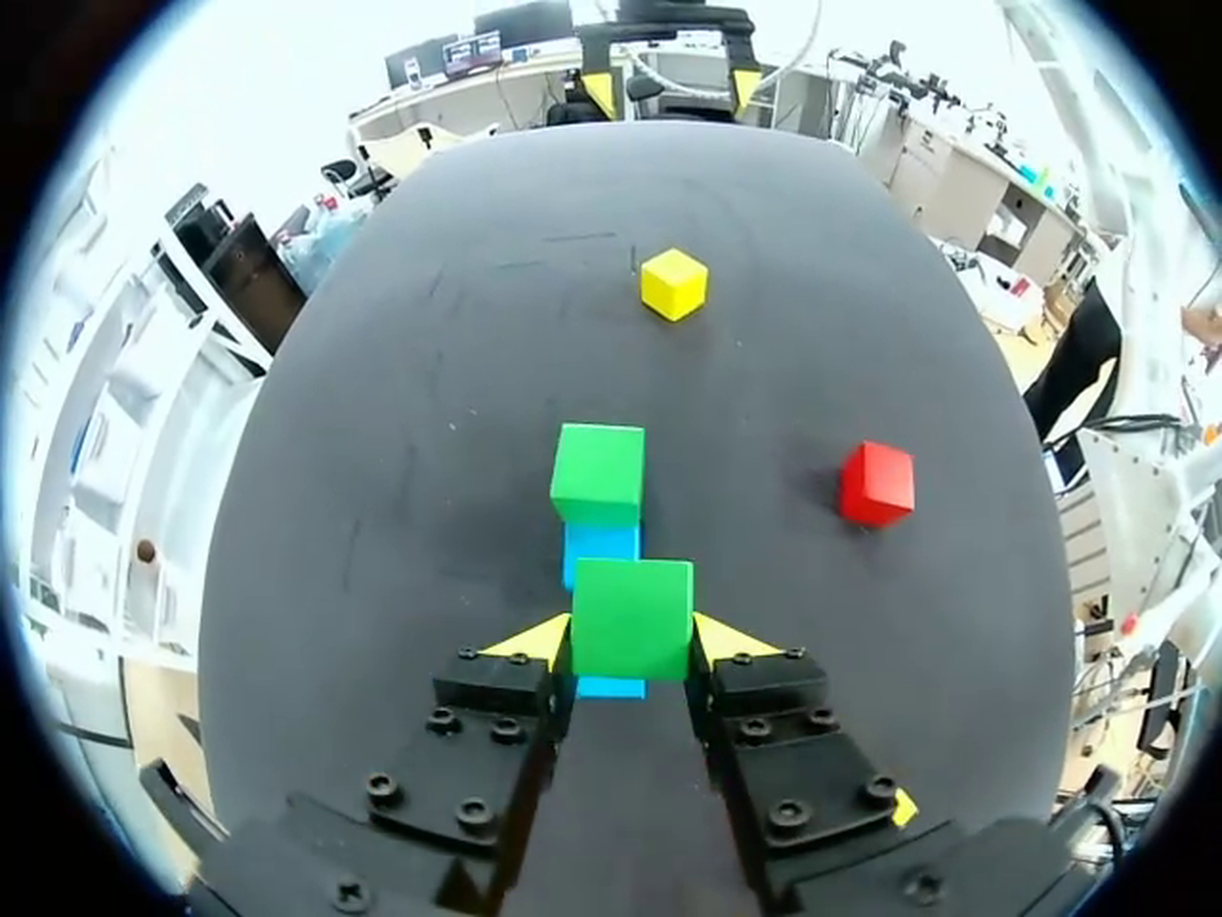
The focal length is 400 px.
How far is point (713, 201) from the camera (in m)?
0.318
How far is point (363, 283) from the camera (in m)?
0.296
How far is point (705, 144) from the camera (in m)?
0.391
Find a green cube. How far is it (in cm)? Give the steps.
Position in the image: (631, 608)
Edge pixels: (571, 619), (692, 619)
Apparent size = 692 - 571 = 121 px
Physical size ≈ 2.9 cm
Distance from the camera = focal length * physical size / apparent size = 400 * 2.9 / 121 = 9.6 cm
